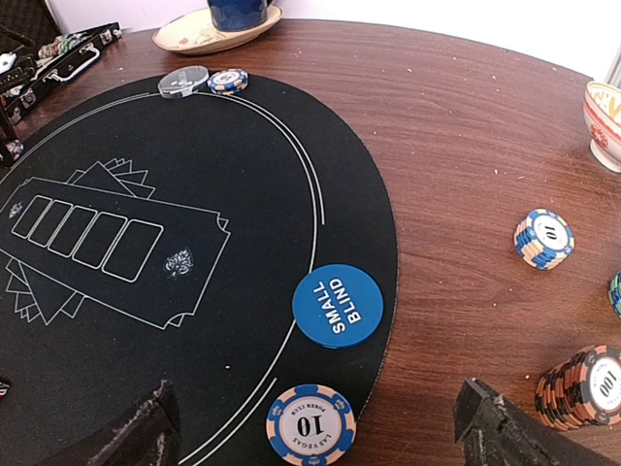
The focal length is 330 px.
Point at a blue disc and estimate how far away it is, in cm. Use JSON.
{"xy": [337, 298], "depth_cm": 17.5}
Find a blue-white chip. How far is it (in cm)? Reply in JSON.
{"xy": [311, 421], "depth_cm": 13.1}
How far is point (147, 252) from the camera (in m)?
0.200
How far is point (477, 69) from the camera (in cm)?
34.7
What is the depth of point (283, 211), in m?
0.216
